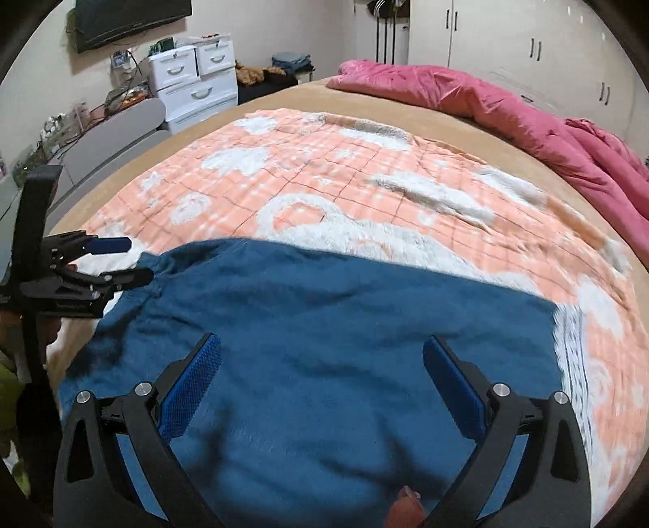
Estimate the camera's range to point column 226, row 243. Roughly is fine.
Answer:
24 centimeters or so.
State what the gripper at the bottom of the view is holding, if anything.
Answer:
Its jaws are open and it does not appear to be holding anything.
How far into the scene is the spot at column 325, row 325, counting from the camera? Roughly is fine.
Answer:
Around 19 centimeters.
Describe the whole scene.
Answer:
A blue piece of fabric with a pale decorative trim lies spread on a bed with an orange and white patterned sheet. Open black gripper jaws are in the foreground, with another gripper-like device at the left. A pink blanket, white cabinets, a white drawer unit and a wall-mounted screen are in the background.
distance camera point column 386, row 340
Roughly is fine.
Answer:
Depth: 18 centimeters.
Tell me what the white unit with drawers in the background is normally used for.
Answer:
Storing belongings
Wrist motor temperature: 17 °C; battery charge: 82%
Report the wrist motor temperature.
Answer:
17 °C
